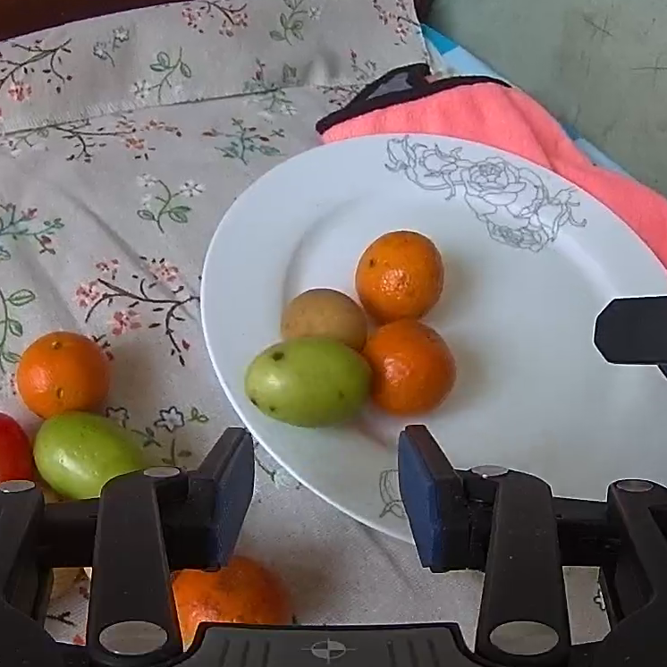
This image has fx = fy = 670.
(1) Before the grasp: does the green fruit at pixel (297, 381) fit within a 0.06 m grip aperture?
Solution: yep
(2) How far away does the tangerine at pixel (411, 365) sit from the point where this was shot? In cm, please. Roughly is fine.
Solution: It's 21 cm away.
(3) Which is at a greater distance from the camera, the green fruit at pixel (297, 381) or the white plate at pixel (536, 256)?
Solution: The white plate is further.
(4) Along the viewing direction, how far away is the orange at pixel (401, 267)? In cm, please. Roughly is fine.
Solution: The orange at pixel (401, 267) sits about 23 cm away.
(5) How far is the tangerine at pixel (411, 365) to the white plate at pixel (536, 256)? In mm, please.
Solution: About 112 mm, straight-line.
